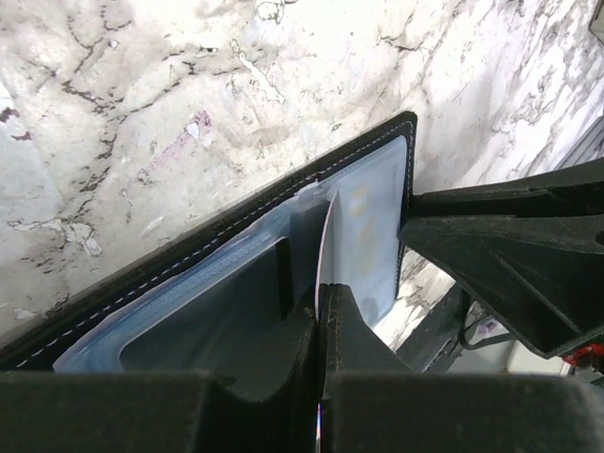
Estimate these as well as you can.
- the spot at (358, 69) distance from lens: 14.4cm.
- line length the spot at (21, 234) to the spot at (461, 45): 17.4cm.
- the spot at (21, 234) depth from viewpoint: 9.0cm.
